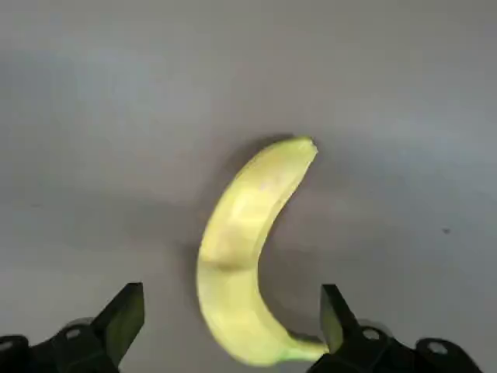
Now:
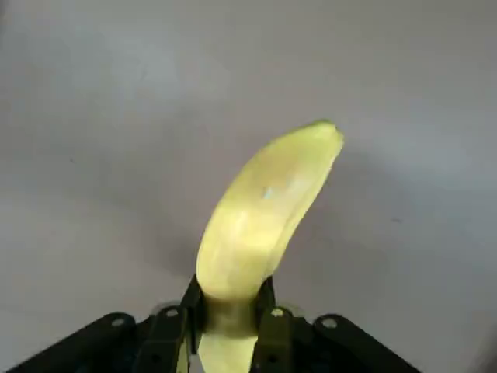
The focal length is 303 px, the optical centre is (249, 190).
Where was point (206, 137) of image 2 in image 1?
[213, 156]
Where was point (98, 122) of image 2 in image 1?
[70, 155]
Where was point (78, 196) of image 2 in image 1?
[58, 252]
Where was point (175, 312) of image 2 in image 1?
on the gripper
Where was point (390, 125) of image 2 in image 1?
[451, 109]
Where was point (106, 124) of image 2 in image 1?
[80, 157]
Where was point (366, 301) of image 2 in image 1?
[440, 335]
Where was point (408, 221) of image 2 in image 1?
[484, 229]
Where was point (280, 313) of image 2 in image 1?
on the gripper
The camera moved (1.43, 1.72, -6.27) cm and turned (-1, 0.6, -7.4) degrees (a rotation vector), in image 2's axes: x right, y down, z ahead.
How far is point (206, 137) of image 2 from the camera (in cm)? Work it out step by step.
In image 1: (213, 156)
Lens distortion: small
Corrected for the turn = (213, 156) rotated by (1, -0.6, 7.4) degrees = (215, 146)
Shift in x = 215 − 206 = 9 px, too small to triangulate
Estimated depth ≈ 26.2 cm
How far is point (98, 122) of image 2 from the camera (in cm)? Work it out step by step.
In image 1: (70, 155)
Lens distortion: small
Corrected for the turn = (70, 155) rotated by (1, -0.6, 7.4) degrees = (72, 126)
Shift in x = 72 − 98 = -26 px
Pixels from centre = 72 − 249 = -177 px
Depth = (focal length × move right − pixels from centre × move ahead) ÷ shift = (303 × 1.43 − (-177) × (-6.27)) ÷ (-26) = (433.29 − 1109.79) ÷ (-26) = -676.5 ÷ (-26) = 26.0 cm
